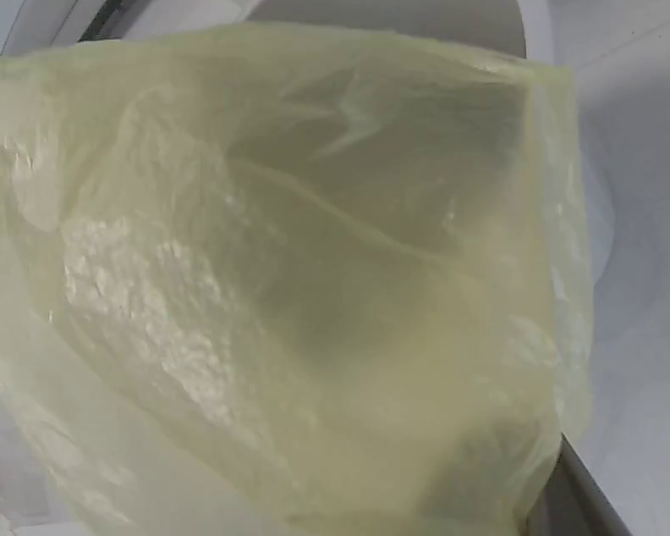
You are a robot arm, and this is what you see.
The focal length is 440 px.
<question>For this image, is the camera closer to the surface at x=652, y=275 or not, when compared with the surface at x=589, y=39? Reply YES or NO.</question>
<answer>YES.</answer>
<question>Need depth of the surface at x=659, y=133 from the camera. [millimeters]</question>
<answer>266 millimeters.</answer>
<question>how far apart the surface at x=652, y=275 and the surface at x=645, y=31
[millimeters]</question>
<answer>219 millimeters.</answer>
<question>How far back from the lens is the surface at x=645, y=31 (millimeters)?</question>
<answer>276 millimeters.</answer>
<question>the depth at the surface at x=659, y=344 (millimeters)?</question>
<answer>258 millimeters.</answer>
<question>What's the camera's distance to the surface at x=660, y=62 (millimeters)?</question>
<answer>266 millimeters.</answer>
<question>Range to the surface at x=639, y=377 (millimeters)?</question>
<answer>267 millimeters.</answer>
